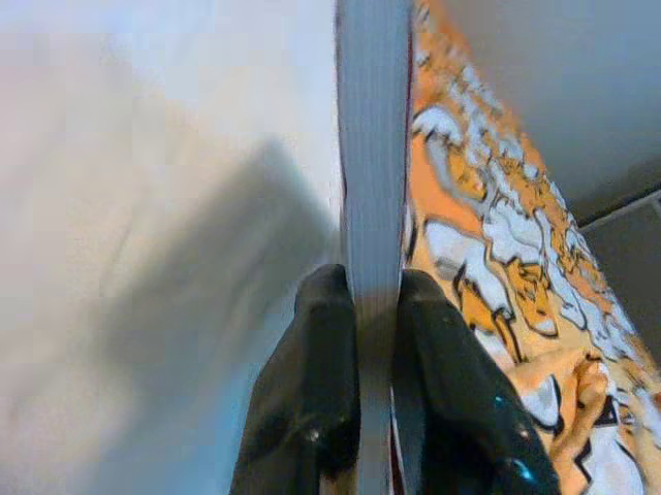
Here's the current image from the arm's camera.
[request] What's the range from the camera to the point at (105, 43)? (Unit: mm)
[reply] Roughly 218 mm.
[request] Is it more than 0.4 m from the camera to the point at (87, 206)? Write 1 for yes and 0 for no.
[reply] 0
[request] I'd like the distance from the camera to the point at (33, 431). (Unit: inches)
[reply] I'd say 5.3 in.
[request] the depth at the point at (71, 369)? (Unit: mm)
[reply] Around 147 mm.
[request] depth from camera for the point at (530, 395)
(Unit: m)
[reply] 0.303 m from the camera.
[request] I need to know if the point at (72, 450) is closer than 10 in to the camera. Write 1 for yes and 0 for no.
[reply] 1
